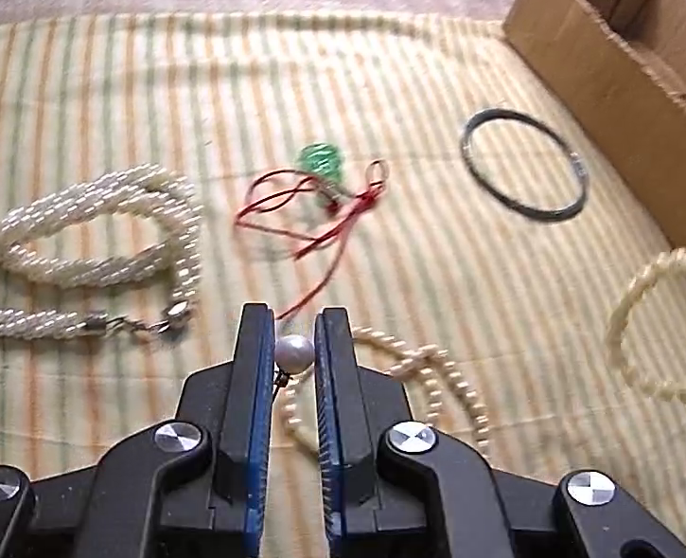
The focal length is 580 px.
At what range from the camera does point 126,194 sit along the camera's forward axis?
17.3 cm

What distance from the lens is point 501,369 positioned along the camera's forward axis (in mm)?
210

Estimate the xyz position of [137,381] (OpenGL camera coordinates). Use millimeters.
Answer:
(-61, -33, -169)

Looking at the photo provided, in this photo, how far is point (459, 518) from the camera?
2.79 inches

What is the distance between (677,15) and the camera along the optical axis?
14.42 inches

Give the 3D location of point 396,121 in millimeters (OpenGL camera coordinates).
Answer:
(26, 72, -263)

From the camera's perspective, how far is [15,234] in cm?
17.2

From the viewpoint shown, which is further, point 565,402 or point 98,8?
point 98,8

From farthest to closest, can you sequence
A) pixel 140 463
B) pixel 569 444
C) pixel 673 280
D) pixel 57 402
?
1. pixel 673 280
2. pixel 569 444
3. pixel 57 402
4. pixel 140 463

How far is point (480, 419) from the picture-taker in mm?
195

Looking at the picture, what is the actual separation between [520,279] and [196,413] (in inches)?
6.85

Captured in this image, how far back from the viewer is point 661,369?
232 mm

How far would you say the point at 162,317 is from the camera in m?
0.181

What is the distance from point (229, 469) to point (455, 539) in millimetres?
33

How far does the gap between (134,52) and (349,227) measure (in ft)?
0.414

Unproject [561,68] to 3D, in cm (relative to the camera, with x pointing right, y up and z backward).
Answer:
(12.8, 11.5, -30.2)

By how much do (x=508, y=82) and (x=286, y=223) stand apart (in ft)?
0.572

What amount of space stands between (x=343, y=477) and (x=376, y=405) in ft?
0.060

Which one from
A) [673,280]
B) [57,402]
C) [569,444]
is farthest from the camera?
[673,280]

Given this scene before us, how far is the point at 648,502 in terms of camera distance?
7.80 inches

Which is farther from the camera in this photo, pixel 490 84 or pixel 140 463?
pixel 490 84

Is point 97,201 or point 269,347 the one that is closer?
point 269,347
